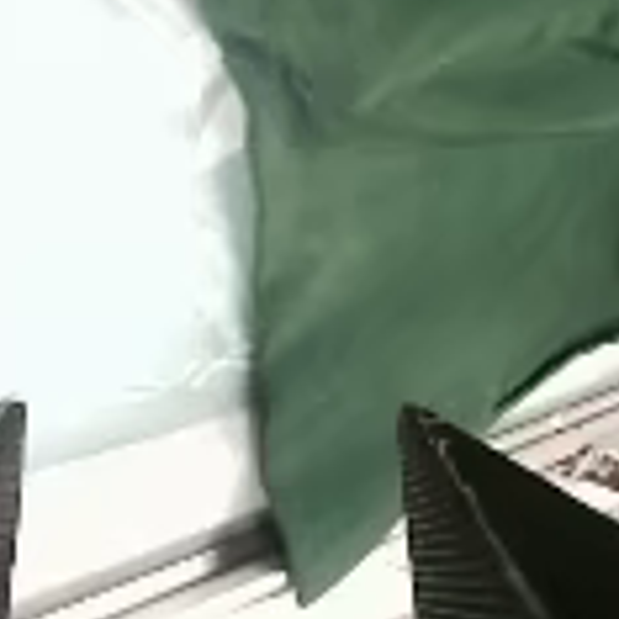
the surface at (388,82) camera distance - 24.8cm
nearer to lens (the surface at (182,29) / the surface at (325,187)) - the surface at (182,29)
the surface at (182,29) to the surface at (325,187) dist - 6.6cm
